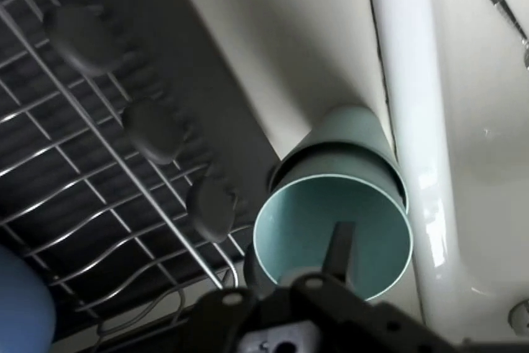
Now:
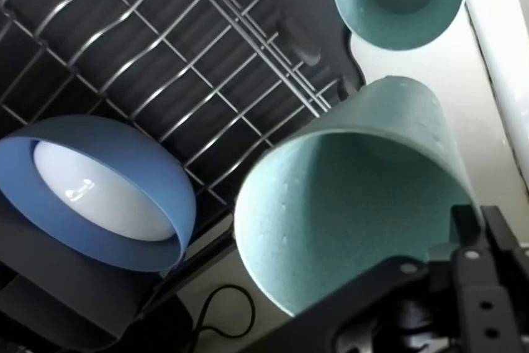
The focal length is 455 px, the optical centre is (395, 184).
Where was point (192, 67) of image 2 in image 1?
[86, 180]
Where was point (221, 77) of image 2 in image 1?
[121, 191]
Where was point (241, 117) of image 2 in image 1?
[134, 238]
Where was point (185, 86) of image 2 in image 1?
[74, 196]
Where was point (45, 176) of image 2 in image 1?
out of view
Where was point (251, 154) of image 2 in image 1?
[139, 274]
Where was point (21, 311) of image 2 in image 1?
out of view
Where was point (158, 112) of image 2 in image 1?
[33, 215]
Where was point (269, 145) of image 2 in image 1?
[161, 269]
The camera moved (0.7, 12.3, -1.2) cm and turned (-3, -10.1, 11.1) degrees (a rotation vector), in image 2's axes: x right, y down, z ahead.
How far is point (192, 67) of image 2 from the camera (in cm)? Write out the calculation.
In image 1: (86, 180)
Lens distortion: small
Without the rotation = (86, 180) rotated by (3, 10.1, -11.1) degrees = (194, 204)
Disparity in y = 204 - 67 = 137 px
Pixels from centre = 204 - 184 = 20 px
Depth = (focal length * move down - pixels from centre * move ahead) / disparity = (455 * 12.3 - 20 * (-1.2)) / 137 = (5596.5 - (-24)) / 137 = 5620.5 / 137 = 41.0 cm
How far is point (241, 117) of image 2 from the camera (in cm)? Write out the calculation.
In image 1: (134, 238)
Lens distortion: small
Without the rotation = (134, 238) rotated by (3, 10.1, -11.1) degrees = (244, 249)
Disparity in y = 249 - 117 = 132 px
Pixels from centre = 249 - 184 = 65 px
Depth = (focal length * move down - pixels from centre * move ahead) / disparity = (455 * 12.3 - 65 * (-1.2)) / 132 = (5596.5 - (-78)) / 132 = 5674.5 / 132 = 43.0 cm
